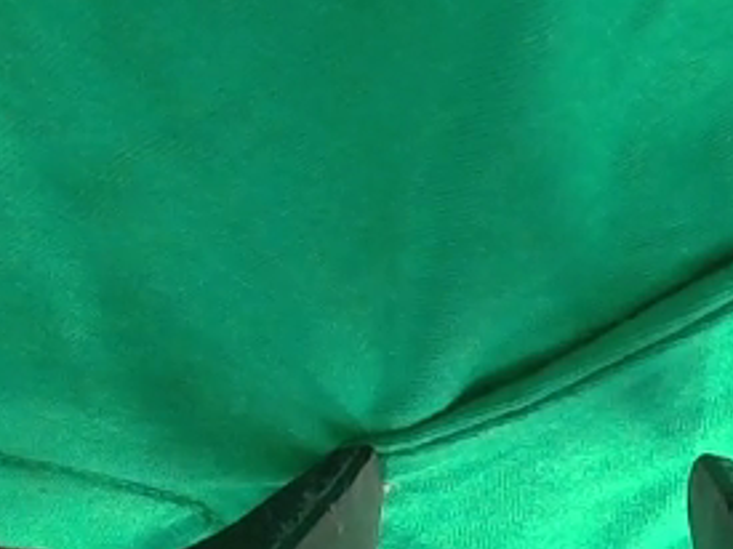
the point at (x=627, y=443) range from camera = 14.8 centimetres
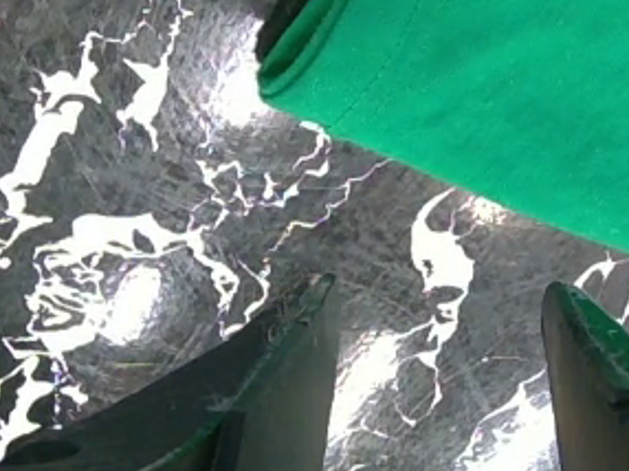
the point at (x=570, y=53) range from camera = 18.7 centimetres
